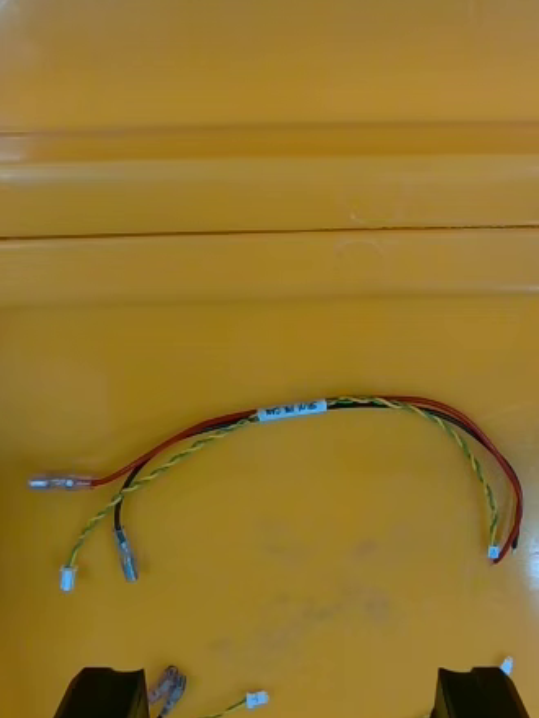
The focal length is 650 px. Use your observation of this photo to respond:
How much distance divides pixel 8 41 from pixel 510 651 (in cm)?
28.3

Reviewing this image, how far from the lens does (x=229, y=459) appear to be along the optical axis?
0.23 meters

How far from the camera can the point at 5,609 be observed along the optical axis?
25.5 centimetres

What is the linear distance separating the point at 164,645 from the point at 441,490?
0.13 m

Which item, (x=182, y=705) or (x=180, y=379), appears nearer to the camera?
(x=180, y=379)

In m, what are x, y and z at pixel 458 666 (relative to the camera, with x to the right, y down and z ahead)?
(0.079, 0.130, 0.263)

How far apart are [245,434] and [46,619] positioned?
0.12 meters

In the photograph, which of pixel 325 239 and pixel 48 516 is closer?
pixel 325 239

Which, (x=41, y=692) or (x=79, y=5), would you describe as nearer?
(x=79, y=5)

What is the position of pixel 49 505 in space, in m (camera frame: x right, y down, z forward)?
(-0.080, 0.054, 0.237)

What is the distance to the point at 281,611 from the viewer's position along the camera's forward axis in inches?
9.95

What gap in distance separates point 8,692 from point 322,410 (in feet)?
0.61

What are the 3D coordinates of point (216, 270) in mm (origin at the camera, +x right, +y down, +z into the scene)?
(-11, -19, 140)

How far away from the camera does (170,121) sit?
0.19 meters

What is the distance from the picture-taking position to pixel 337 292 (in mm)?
141

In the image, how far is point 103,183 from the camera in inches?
5.31

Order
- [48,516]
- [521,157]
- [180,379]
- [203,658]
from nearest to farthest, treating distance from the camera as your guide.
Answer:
[521,157] → [180,379] → [48,516] → [203,658]

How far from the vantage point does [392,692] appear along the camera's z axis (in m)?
0.27

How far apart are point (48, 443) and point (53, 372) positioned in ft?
0.09

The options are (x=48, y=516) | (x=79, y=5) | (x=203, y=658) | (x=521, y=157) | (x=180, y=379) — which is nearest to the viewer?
(x=521, y=157)

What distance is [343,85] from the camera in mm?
185

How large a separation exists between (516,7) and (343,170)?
0.297 ft

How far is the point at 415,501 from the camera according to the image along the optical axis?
234 millimetres
